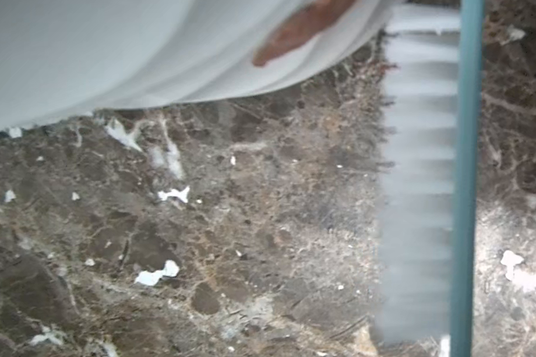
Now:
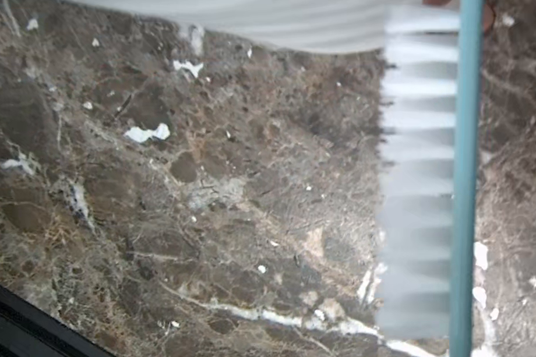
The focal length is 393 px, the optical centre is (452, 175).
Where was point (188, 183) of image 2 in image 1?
[214, 314]
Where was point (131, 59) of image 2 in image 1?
[115, 203]
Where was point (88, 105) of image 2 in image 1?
[90, 261]
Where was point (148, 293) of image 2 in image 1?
out of view
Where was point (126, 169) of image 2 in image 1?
[148, 316]
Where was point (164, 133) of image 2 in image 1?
[173, 269]
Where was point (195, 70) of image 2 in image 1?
[183, 195]
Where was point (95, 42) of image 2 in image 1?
[75, 195]
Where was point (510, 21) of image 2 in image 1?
[518, 33]
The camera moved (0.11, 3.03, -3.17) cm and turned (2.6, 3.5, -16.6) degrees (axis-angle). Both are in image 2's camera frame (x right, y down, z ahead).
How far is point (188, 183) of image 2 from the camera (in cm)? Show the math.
Same point in image 1: (214, 314)
Lens distortion: small, but non-square pixels can throw off triangulation
Estimated depth ≈ 21.5 cm
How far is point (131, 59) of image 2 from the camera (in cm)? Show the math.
Same point in image 1: (115, 203)
Lens distortion: small, but non-square pixels can throw off triangulation
Estimated depth ≈ 21.2 cm
